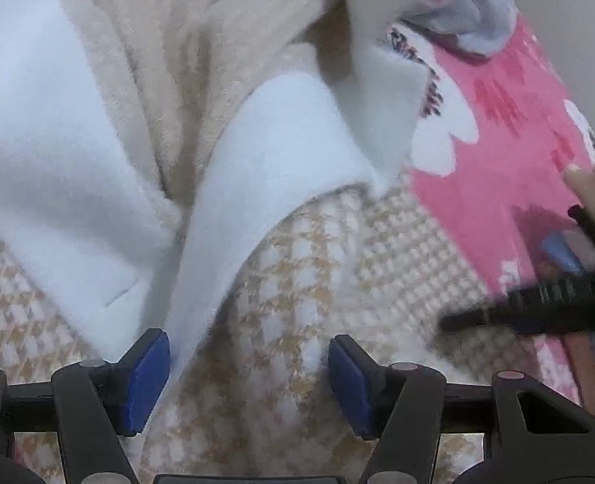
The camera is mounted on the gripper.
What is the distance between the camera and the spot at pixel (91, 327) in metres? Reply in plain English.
Around 0.184 metres.
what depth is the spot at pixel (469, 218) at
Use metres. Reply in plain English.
That's 0.385 metres.
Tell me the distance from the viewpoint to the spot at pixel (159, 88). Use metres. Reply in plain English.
Estimated at 0.229 metres.
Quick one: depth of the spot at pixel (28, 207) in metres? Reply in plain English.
Its depth is about 0.183 metres.
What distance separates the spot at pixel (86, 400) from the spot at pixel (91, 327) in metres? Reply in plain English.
It's about 0.114 metres.
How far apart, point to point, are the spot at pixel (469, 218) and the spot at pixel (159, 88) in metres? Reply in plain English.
Around 0.273 metres, point to point.
